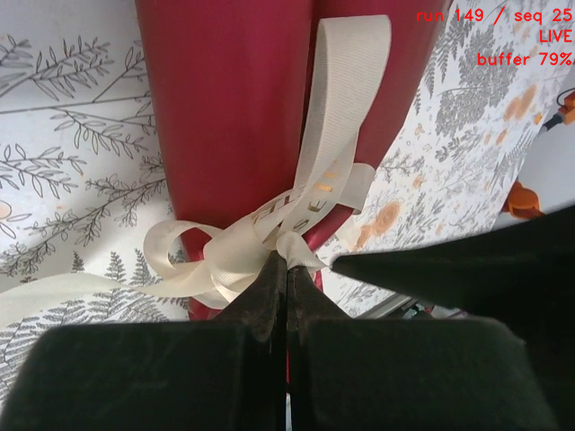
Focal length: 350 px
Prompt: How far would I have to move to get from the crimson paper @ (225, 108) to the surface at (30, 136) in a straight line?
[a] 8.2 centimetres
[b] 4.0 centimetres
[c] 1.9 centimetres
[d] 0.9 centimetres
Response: a

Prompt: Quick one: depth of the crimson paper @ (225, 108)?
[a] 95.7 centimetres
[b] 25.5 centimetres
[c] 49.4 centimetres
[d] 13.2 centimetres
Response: d

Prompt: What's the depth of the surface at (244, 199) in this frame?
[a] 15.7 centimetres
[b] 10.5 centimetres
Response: a

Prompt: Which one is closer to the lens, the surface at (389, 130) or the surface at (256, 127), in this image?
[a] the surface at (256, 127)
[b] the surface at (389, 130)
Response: a

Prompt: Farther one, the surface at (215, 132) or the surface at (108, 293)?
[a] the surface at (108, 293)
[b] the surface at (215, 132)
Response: a

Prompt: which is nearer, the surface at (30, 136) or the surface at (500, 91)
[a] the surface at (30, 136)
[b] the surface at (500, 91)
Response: a

